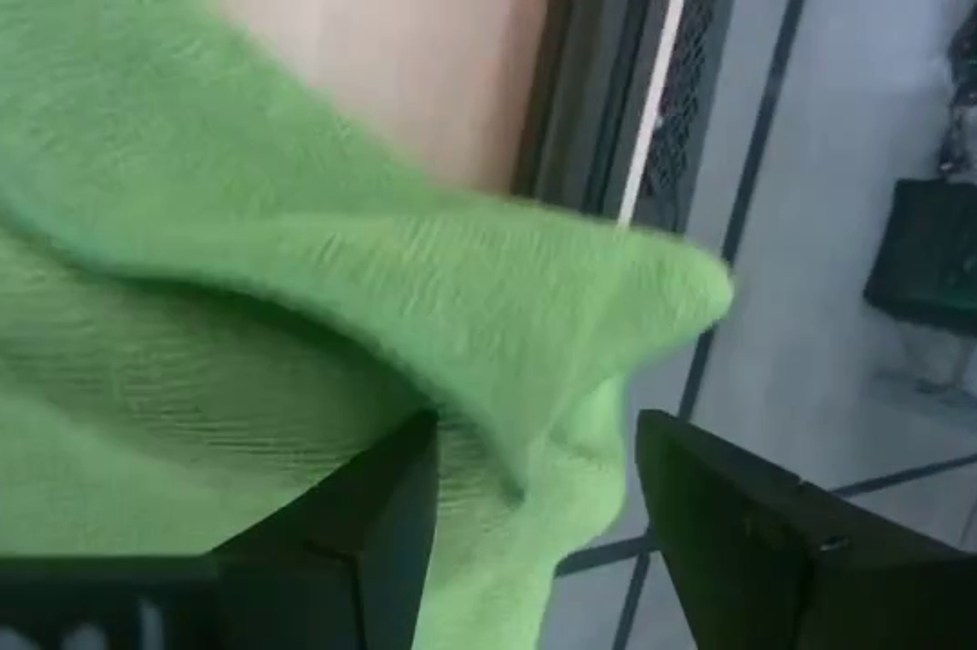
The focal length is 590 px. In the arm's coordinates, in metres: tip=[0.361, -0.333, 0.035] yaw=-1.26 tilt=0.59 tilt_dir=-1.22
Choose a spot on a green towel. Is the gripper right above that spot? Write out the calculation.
Green towel: at (203, 288)
Spot straight below the gripper: (527, 419)
Gap right in the image ≈ -0.050 m
Gap up in the image ≈ 0.028 m
Image right, in the arm's axes = (cos(yaw), sin(yaw)) = (cos(-1.26), sin(-1.26)) = (0.306, -0.952)
Image up, in the arm's axes = (-sin(yaw), cos(yaw)) = (0.952, 0.306)
Move = gap right × image right + gap up × image up = -0.050 × (0.306, -0.952) + 0.028 × (0.952, 0.306) = (0.011, 0.056) m
Goal = tip + move = (0.361, -0.333) + (0.011, 0.056) = (0.372, -0.277) m
Distance to move = √(0.011² + 0.056²) = 0.057 m
Lined up (within 0.02 m)? 0.057 ≥ 0.02, so no
